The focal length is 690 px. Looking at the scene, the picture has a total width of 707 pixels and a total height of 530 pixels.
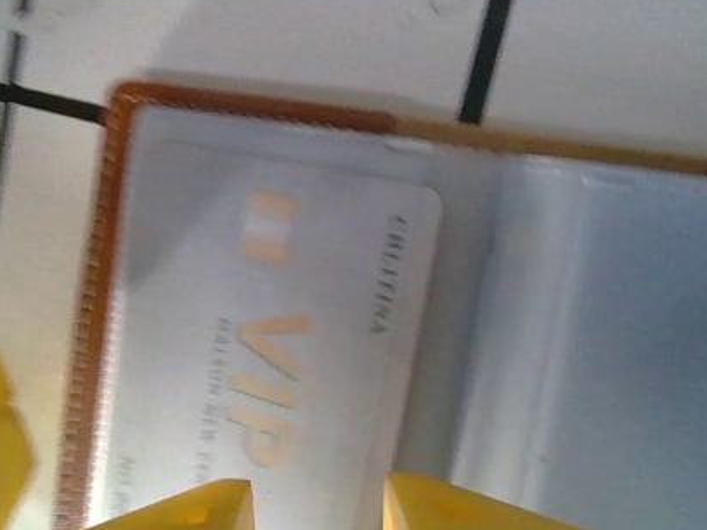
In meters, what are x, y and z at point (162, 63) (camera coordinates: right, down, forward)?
(-0.037, -0.039, 0.128)

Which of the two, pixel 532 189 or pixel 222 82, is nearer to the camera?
pixel 532 189

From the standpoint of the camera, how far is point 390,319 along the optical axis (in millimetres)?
107

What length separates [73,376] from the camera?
139 millimetres

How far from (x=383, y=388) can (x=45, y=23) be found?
0.339 feet

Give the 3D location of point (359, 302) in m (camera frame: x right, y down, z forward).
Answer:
(0.001, 0.006, 0.108)

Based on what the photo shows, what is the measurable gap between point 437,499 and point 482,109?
0.192 ft

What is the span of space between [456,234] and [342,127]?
0.03 metres

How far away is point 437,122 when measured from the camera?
11.0cm

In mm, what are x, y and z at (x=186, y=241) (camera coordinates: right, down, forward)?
(-31, -4, 125)

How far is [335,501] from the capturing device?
0.11 metres

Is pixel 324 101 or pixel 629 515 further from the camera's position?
pixel 324 101

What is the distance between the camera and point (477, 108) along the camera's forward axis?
0.11 m

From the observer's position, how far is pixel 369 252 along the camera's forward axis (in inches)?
4.24

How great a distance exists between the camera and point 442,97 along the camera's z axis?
0.359 feet

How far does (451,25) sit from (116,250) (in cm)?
7.4

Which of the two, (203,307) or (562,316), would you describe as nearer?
(562,316)

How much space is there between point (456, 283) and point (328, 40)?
0.05 metres

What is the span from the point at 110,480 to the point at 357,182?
0.256ft

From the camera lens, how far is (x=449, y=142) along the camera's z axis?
0.11 metres

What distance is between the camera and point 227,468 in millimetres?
119
